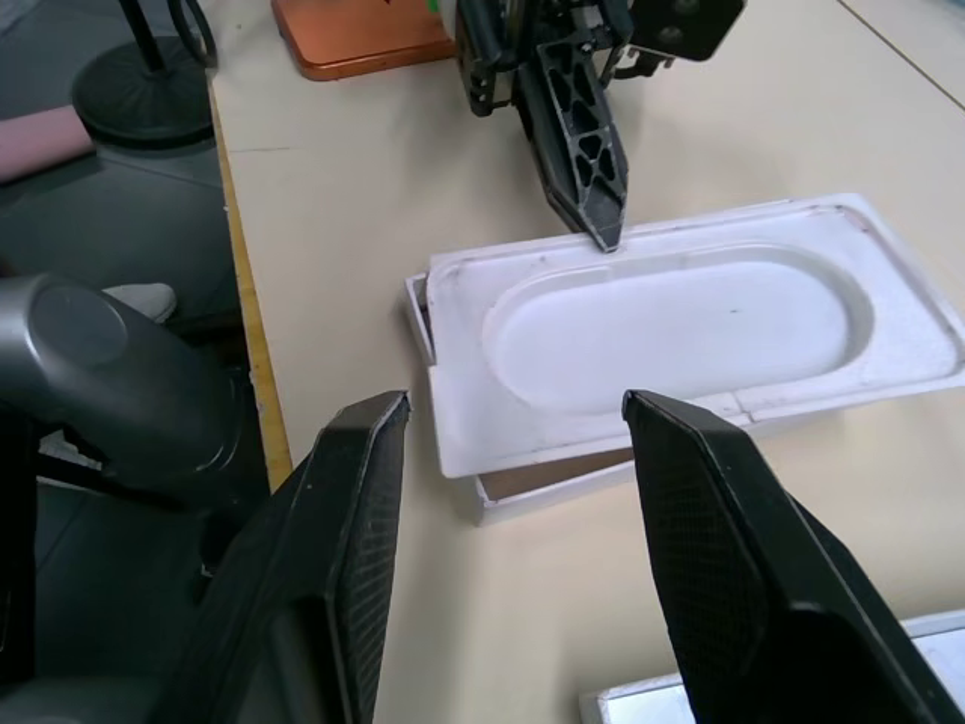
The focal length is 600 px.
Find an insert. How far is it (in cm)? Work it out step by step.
Position in the image: (679, 325)
Opposite edges: (430, 370), (931, 284)
Span in the image = sqrt((931 - 430)^2 + (370 - 284)^2) = 508 px
Real span ≈ 16.2 cm
Depth = focal length * real span / span in the image = 600 * 16.2 / 508 = 19.1 cm
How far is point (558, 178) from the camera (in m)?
0.205
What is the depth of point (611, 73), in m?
0.219
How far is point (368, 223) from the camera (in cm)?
26.3
